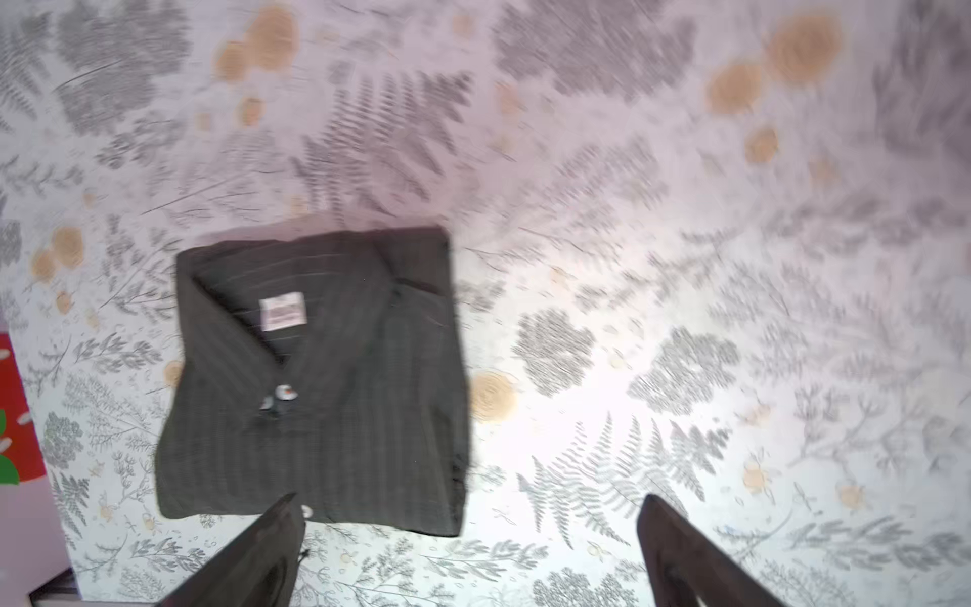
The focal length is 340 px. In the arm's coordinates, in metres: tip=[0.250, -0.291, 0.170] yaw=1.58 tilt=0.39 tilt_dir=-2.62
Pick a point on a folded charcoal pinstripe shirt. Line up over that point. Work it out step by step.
Folded charcoal pinstripe shirt: pixel (315, 378)
Where the gripper would land: (511, 358)
Offset right in the picture ≈ -0.132 m
Offset up in the picture ≈ -0.007 m
Picture right, in the arm's axes = (cos(yaw), sin(yaw)) = (cos(1.58), sin(1.58)) = (-0.009, 1.000)
Picture up, in the arm's axes = (-sin(yaw), cos(yaw)) = (-1.000, -0.009)
Move = offset right × picture right + offset up × picture up = -0.132 × (-0.009, 1.000) + (-0.007) × (-1.000, -0.009) = (0.008, -0.132) m
Target = tip + move = (0.250, -0.291) + (0.008, -0.132) = (0.258, -0.423) m
Distance to move = √(0.008² + (-0.132)²) = 0.132 m
Already lined up (within 0.02 m)? 0.132 ≥ 0.02, so no
